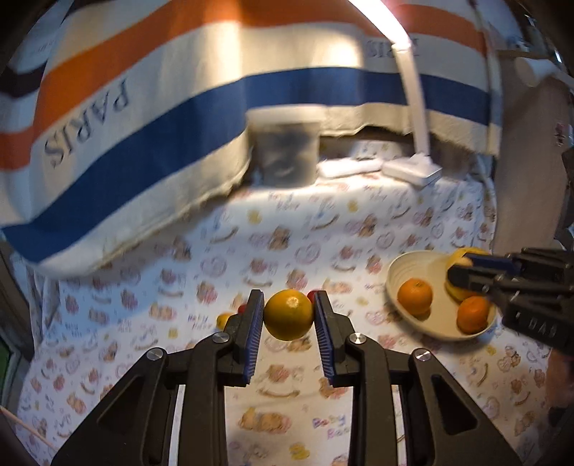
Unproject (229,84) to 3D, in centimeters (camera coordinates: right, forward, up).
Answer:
(-5.8, 18.3, 16.2)

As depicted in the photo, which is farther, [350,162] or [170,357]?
[350,162]

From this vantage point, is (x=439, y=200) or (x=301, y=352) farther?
(x=439, y=200)

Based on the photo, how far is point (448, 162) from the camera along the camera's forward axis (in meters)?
0.34

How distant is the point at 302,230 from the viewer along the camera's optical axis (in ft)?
0.95

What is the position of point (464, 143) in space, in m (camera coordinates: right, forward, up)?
(0.307, 0.258, 0.165)

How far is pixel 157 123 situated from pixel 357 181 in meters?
0.26

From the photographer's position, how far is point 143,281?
26.9cm

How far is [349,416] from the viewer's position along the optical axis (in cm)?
15.2

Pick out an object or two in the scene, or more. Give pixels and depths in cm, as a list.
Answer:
- cream shallow bowl (398,276): 31.4 cm
- white bear-print cloth (294,373): 20.3 cm
- round yellow-orange citrus fruit (288,314): 10.7 cm

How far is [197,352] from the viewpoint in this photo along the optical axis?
0.224 feet

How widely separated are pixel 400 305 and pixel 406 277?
0.09 meters

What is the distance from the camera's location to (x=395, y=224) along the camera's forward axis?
321mm

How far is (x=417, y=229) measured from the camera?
338mm

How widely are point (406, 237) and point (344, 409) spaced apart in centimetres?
28.8

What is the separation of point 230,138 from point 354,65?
0.22 meters

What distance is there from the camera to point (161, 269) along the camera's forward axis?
0.27 metres

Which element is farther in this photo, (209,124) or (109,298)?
(109,298)
